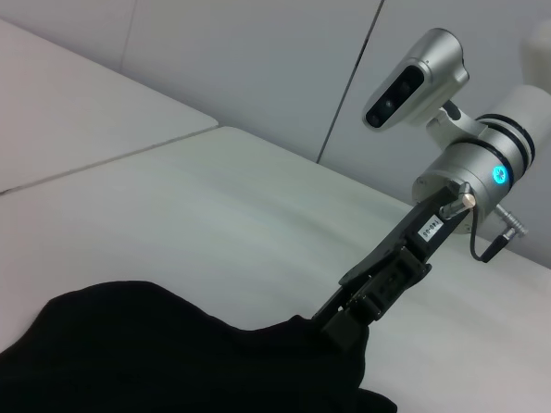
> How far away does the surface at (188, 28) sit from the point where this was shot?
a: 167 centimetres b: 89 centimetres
b
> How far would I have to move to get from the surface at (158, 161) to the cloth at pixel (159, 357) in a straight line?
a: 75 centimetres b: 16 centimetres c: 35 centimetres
c
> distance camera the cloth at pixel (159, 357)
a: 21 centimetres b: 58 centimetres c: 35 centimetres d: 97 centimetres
c
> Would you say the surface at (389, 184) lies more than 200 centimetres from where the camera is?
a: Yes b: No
b
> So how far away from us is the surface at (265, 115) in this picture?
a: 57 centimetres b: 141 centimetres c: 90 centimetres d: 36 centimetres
c
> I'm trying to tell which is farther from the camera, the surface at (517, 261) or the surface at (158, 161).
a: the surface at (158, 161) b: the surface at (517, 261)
b
